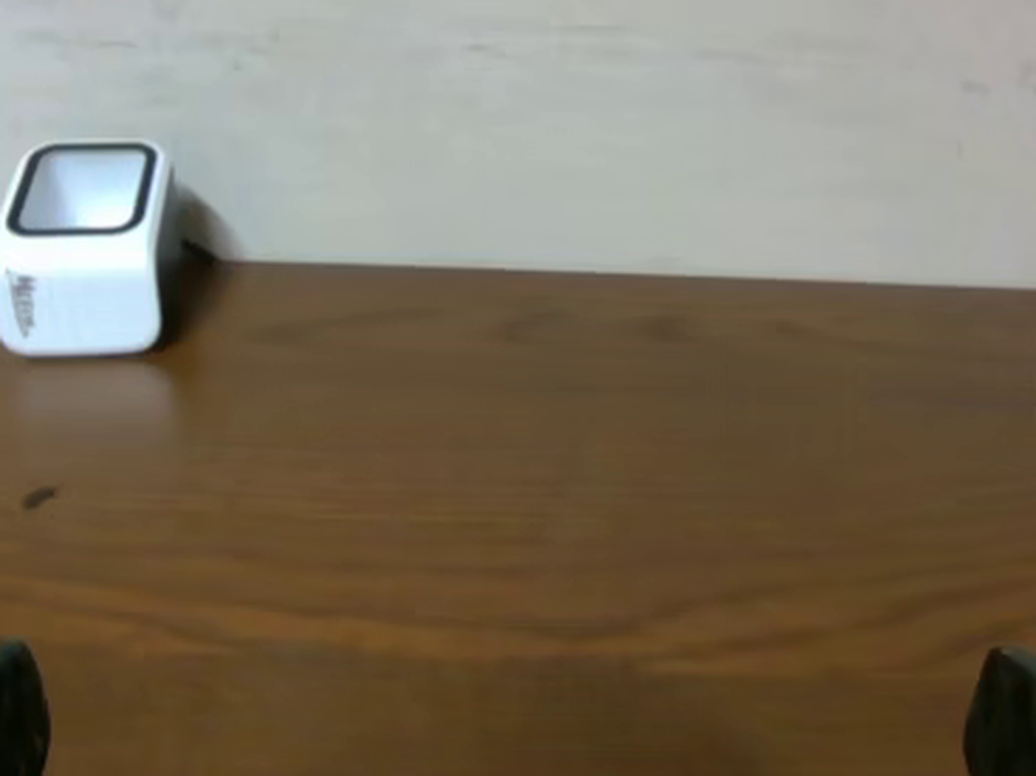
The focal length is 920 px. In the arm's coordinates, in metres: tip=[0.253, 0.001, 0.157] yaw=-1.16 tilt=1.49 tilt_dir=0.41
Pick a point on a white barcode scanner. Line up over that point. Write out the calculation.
White barcode scanner: at (88, 246)
Where the gripper would land: below the image
Gap right in the image ~ -0.214 m
Gap up in the image ~ 0.385 m
Image right, in the arm's axes = (cos(yaw), sin(yaw)) = (cos(-1.16), sin(-1.16)) = (0.399, -0.917)
Image up, in the arm's axes = (-sin(yaw), cos(yaw)) = (0.917, 0.399)
Move = gap right * image right + gap up * image up = -0.214 * (0.399, -0.917) + 0.385 * (0.917, 0.399) = (0.268, 0.350) m
New position = tip + move = (0.253, 0.001) + (0.268, 0.350) = (0.521, 0.351) m
Length of the move = sqrt(0.268**2 + 0.350**2) = 0.441 m
Already lined up (within 0.02 m)? 0.441 >= 0.02, so no
